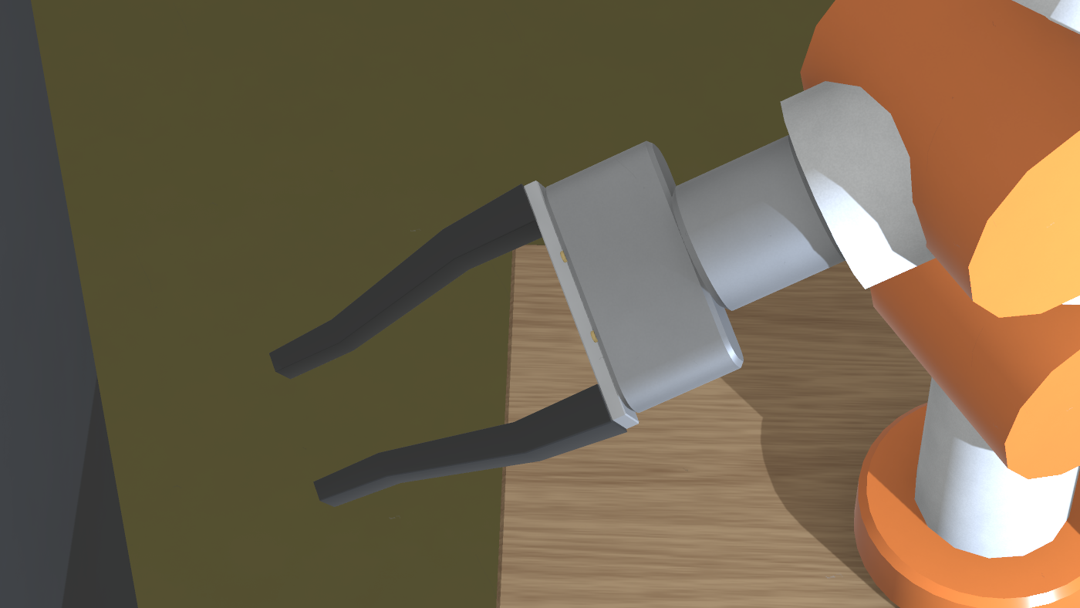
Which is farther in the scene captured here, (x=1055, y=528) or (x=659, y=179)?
(x=1055, y=528)

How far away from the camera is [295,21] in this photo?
277.3 cm

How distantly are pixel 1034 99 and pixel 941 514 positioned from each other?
1.532ft

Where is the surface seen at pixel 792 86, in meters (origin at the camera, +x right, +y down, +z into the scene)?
(0.221, -0.190, 2.723)

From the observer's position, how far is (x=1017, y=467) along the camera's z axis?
142.8 cm

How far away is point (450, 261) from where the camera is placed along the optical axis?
120.1 centimetres

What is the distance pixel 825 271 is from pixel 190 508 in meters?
0.872

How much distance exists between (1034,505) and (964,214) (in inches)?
16.80

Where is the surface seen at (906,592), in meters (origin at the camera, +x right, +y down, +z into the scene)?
(0.181, 0.142, 1.539)

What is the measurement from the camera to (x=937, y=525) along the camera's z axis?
153.8 centimetres

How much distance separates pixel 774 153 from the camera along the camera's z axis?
115.9 cm

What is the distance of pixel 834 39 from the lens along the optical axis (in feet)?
3.770

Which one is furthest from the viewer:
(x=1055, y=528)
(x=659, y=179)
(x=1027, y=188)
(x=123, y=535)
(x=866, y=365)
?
(x=123, y=535)

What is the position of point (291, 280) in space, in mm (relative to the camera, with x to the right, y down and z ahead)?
(-205, -19, 2583)

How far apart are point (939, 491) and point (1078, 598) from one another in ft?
0.293

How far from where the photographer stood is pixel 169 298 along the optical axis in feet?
8.434

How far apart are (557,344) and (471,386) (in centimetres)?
85.2

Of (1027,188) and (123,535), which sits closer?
(1027,188)

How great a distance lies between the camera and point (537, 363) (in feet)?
5.431

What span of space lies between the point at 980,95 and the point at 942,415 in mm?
399

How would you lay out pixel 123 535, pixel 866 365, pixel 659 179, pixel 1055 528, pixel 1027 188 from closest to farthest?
1. pixel 1027 188
2. pixel 659 179
3. pixel 1055 528
4. pixel 866 365
5. pixel 123 535

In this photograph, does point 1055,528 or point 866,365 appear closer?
point 1055,528

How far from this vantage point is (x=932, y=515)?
1.536 metres
